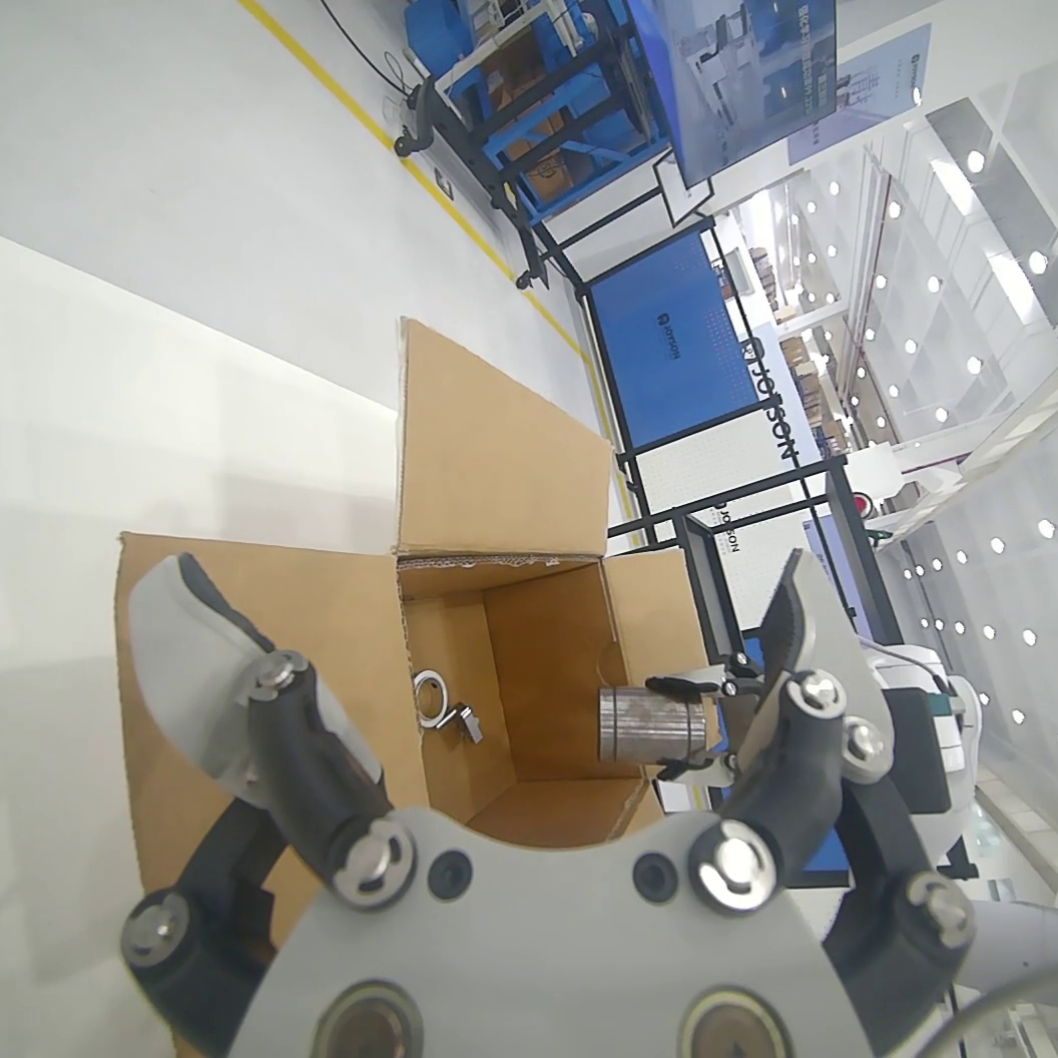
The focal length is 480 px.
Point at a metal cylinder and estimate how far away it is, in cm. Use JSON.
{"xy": [640, 725], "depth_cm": 30.9}
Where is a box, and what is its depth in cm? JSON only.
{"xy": [525, 475], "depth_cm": 35.9}
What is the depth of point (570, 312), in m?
3.397
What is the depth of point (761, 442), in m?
3.108
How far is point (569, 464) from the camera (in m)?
0.429
